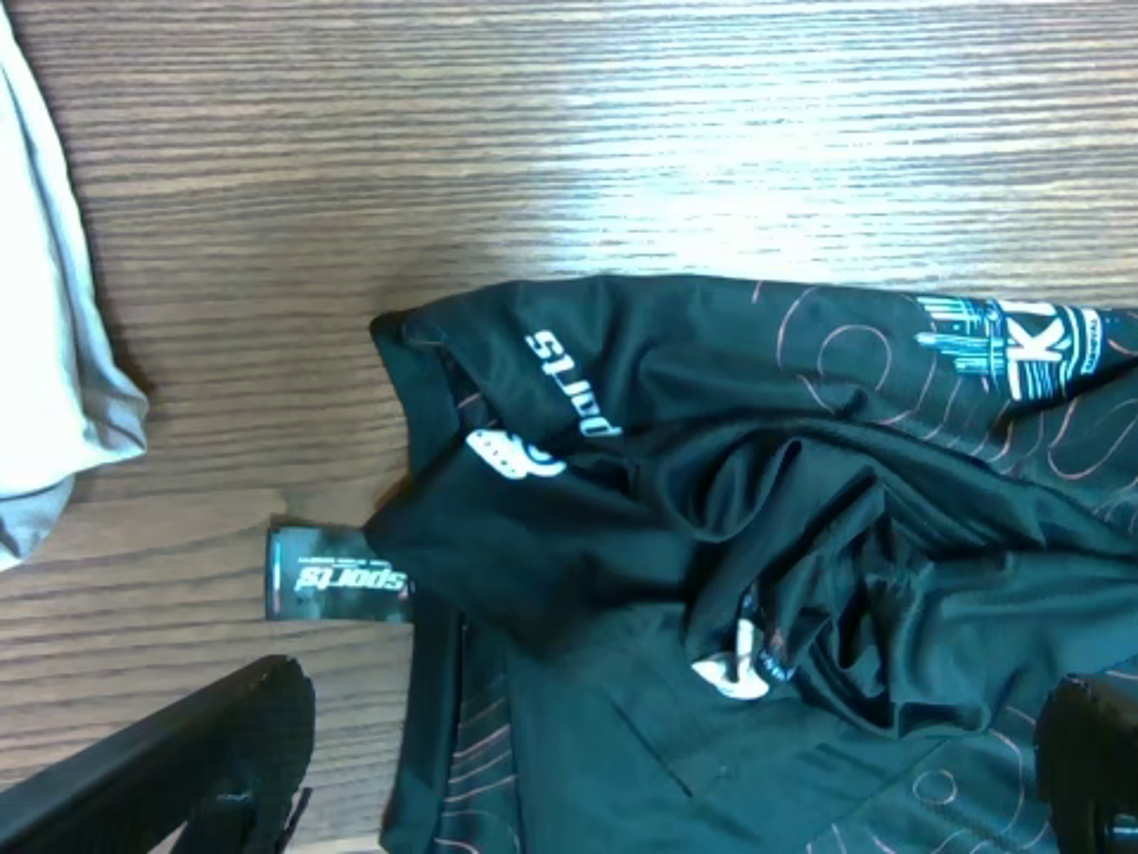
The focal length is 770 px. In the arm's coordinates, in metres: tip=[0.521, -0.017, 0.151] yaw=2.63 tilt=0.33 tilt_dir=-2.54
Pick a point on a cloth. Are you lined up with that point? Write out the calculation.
Cloth: pixel (32, 406)
Spot straight below the gripper: (607, 474)
Gap right in the image ≈ -0.144 m
Gap up in the image ≈ 0.021 m
Image right, in the arm's axes = (cos(yaw), sin(yaw)) = (cos(2.63), sin(2.63)) = (-0.872, 0.490)
Image up, in the arm's axes = (-sin(yaw), cos(yaw)) = (-0.490, -0.872)
Move = gap right * image right + gap up * image up = -0.144 * (-0.872, 0.490) + 0.021 * (-0.490, -0.872) = (0.115, -0.089) m
Goal = tip + move = (0.521, -0.017) + (0.115, -0.089) = (0.636, -0.106) m
Distance to move = sqrt(0.115^2 + (-0.089)^2) = 0.145 m
Lined up (within 0.02 m)? 0.145 >= 0.02, so no
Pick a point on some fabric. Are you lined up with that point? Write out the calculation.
Fabric: pixel (987, 494)
Spot straight below the gripper: (607, 474)
Gap right in the image ≈ 0.117 m
Gap up in the image ≈ -0.008 m
Image right, in the arm's axes = (cos(yaw), sin(yaw)) = (cos(2.63), sin(2.63)) = (-0.872, 0.490)
Image up, in the arm's axes = (-sin(yaw), cos(yaw)) = (-0.490, -0.872)
Move = gap right * image right + gap up * image up = 0.117 * (-0.872, 0.490) + (-0.008) * (-0.490, -0.872) = (-0.098, 0.064) m
Goal = tip + move = (0.521, -0.017) + (-0.098, 0.064) = (0.423, 0.047) m
Distance to move = sqrt((-0.098)^2 + 0.064^2) = 0.117 m
Lined up (within 0.02 m)? 0.117 >= 0.02, so no
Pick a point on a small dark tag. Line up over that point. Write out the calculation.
Small dark tag: pixel (333, 582)
Spot straight below the gripper: (607, 474)
Gap right in the image ≈ -0.085 m
Gap up in the image ≈ -0.039 m
Image right, in the arm's axes = (cos(yaw), sin(yaw)) = (cos(2.63), sin(2.63)) = (-0.872, 0.490)
Image up, in the arm's axes = (-sin(yaw), cos(yaw)) = (-0.490, -0.872)
Move = gap right * image right + gap up * image up = -0.085 * (-0.872, 0.490) + (-0.039) * (-0.490, -0.872) = (0.093, -0.008) m
Goal = tip + move = (0.521, -0.017) + (0.093, -0.008) = (0.614, -0.025) m
Distance to move = sqrt(0.093^2 + (-0.008)^2) = 0.093 m
Lined up to begin with (within 0.02 m)? 0.093 >= 0.02, so no
